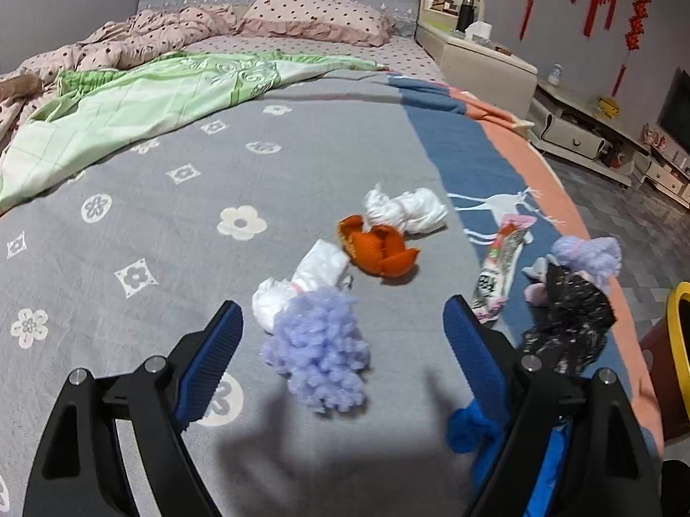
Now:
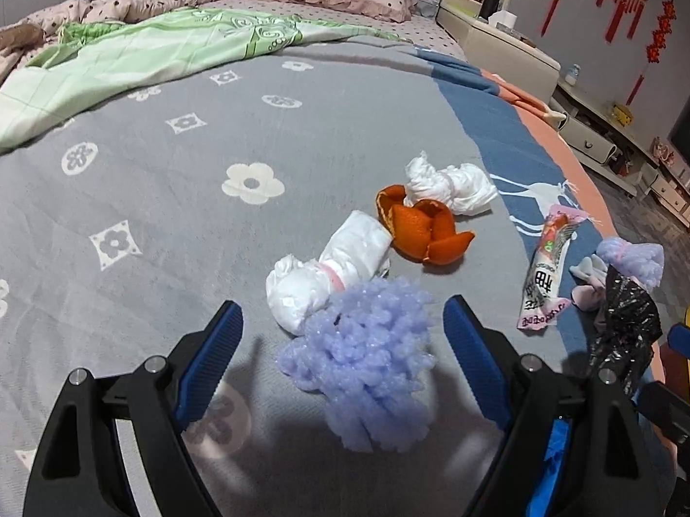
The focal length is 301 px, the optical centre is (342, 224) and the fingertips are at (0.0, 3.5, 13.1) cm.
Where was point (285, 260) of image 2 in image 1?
[266, 281]
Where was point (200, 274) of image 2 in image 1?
[205, 296]
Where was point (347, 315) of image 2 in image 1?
[297, 313]
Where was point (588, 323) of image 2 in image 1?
[542, 317]
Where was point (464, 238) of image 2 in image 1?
[408, 254]
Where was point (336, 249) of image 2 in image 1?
[302, 271]
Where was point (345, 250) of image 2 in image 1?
[309, 271]
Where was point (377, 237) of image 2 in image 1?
[336, 259]
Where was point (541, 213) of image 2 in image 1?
[496, 223]
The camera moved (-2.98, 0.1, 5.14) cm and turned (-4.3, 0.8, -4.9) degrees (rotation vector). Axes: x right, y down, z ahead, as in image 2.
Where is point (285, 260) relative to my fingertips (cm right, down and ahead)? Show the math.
In image 1: (266, 281)
Lens distortion: too large to triangulate
Estimated depth ≈ 16.4 cm
Right of the camera = (x − centre x) × depth / focal length = (285 − 342) × 16.4 / 301 = -3.1 cm
Down from the camera = (y − centre y) × depth / focal length = (260 − 224) × 16.4 / 301 = 2.0 cm
From the fingertips = (right, down, depth) − fingertips = (-3.1, 2.0, 16.4) − (0.0, 3.5, 13.1) = (-3.1, -1.5, 3.3) cm
Between the fingers? no
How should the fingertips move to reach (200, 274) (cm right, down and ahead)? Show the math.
In image 1: (205, 296)
Lens distortion: too large to triangulate
Estimated depth ≈ 16.1 cm
Right of the camera ≈ -8.4 cm
Down from the camera ≈ 2.9 cm
From the fingertips = (right, down, depth) − fingertips = (-8.4, 2.9, 16.1) − (0.0, 3.5, 13.1) = (-8.4, -0.6, 3.0) cm
Between the fingers? no
